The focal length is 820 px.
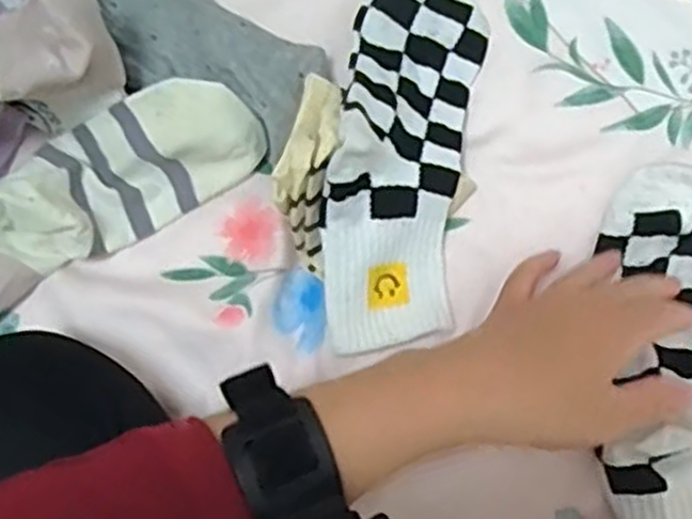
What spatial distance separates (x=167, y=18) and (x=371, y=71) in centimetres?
12.7

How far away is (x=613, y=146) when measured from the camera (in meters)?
0.471

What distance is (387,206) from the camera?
436mm

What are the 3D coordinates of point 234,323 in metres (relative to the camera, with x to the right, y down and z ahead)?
(-0.059, 0.034, 0.442)

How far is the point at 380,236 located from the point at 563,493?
0.165 m

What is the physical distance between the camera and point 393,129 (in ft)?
1.428

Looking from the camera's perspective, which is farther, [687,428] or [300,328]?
[300,328]

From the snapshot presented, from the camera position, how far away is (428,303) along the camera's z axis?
1.486 feet

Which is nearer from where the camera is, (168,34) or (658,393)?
(658,393)

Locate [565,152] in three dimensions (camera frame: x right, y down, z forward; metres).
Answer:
(0.128, -0.063, 0.471)

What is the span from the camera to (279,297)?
0.454m

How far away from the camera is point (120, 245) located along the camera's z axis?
1.522ft

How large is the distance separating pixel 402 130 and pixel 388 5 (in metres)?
0.085

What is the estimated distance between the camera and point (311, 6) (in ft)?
1.613

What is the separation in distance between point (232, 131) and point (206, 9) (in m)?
0.081

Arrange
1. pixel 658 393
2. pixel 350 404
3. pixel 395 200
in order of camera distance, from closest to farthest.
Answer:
pixel 350 404, pixel 658 393, pixel 395 200

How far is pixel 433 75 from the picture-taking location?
475 mm

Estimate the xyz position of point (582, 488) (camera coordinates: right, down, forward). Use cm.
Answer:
(12.4, 11.9, 42.5)

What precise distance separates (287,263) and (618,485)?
20.9 cm

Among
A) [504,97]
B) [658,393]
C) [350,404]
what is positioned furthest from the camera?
[504,97]

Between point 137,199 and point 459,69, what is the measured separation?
201 millimetres

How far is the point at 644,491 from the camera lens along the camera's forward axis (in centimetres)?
40.4
